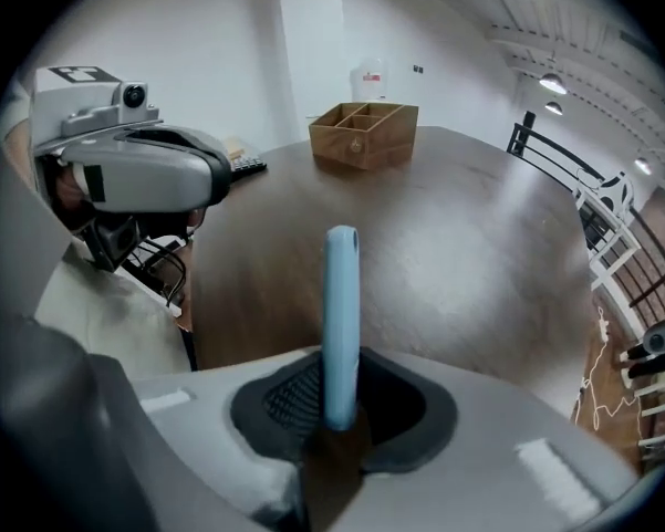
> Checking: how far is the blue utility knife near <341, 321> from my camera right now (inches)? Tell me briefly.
Along the camera's viewing axis, the blue utility knife near <341, 321> is 3.0 inches out.
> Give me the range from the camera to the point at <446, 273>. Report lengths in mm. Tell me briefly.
The point at <446, 273> has a depth from the camera of 135 millimetres.
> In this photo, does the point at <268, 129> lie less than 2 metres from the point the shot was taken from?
Yes
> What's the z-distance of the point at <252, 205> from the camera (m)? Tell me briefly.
The range from the camera to the point at <252, 205> is 0.248 metres.
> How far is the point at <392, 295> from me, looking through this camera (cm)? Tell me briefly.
From the lens, the point at <392, 295> is about 13.0 centimetres away.
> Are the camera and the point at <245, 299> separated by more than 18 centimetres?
No
